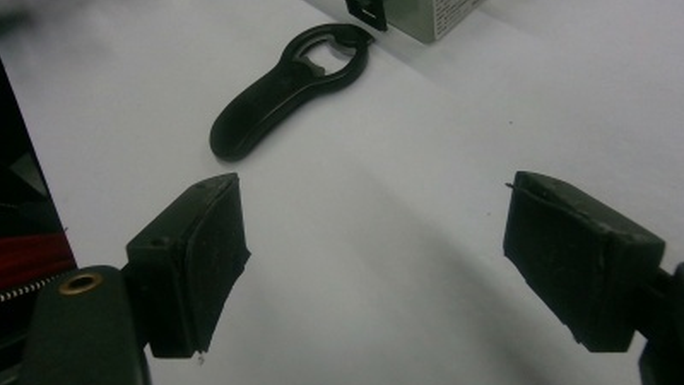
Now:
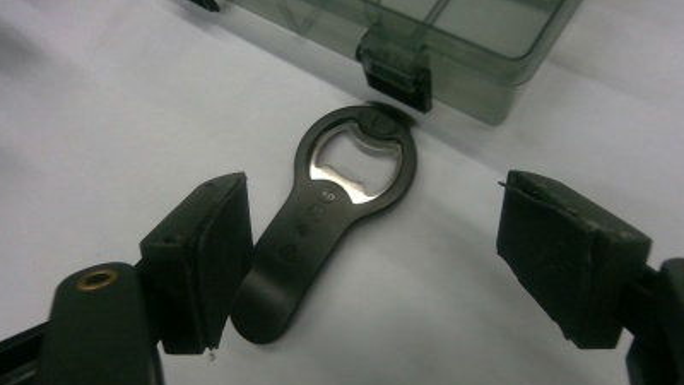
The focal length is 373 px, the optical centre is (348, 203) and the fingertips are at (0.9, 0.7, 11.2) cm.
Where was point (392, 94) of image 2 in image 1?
[362, 19]
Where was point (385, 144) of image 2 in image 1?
[347, 49]
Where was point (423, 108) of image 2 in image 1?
[380, 29]
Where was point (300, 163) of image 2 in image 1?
[286, 50]
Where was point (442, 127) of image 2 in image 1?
[391, 44]
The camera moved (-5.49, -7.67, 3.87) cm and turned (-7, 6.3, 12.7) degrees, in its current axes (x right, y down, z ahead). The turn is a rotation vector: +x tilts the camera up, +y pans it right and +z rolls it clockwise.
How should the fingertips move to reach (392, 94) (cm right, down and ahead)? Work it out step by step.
In image 1: (362, 19)
Lens distortion: small
Corrected for the turn = (362, 19) rotated by (7, -6.3, -12.7) degrees = (271, -37)
Parallax in y = -37 − 94 = -131 px
Pixels from centre = -37 − 203 = -240 px
Depth = (focal length × move down − pixels from centre × move ahead) ÷ parallax = (373 × (-7.67) − (-240) × 3.87) ÷ (-131) = (-2860.91 − (-928.8)) ÷ (-131) = -1932.11 ÷ (-131) = 14.7 cm
Right of the camera = (x − centre x) × depth ÷ focal length = (392 − 348) × 14.7 ÷ 373 = 1.7 cm
Down from the camera = (y − centre y) × depth ÷ focal length = (94 − 203) × 14.7 ÷ 373 = -4.3 cm
From the fingertips = (right, down, depth) − fingertips = (1.7, -4.3, 14.7) − (0.9, 0.7, 11.2) = (0.8, -5.0, 3.5) cm
Is that point where the fingertips would close? no
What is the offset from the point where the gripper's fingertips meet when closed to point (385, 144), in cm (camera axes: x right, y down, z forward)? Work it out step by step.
In image 1: (347, 49)
Lens distortion: small
Corrected for the turn = (347, 49) rotated by (7, -6.3, -12.7) degrees = (263, 0)
Parallax in y = 0 − 144 = -144 px
Pixels from centre = 0 − 203 = -203 px
Depth = (focal length × move down − pixels from centre × move ahead) ÷ parallax = (373 × (-7.67) − (-203) × 3.87) ÷ (-144) = (-2860.91 − (-785.61)) ÷ (-144) = -2075.3 ÷ (-144) = 14.4 cm
Right of the camera = (x − centre x) × depth ÷ focal length = (385 − 348) × 14.4 ÷ 373 = 1.4 cm
Down from the camera = (y − centre y) × depth ÷ focal length = (144 − 203) × 14.4 ÷ 373 = -2.3 cm
From the fingertips = (right, down, depth) − fingertips = (1.4, -2.3, 14.4) − (0.9, 0.7, 11.2) = (0.5, -3.0, 3.2) cm
Is that point where the fingertips would close? no
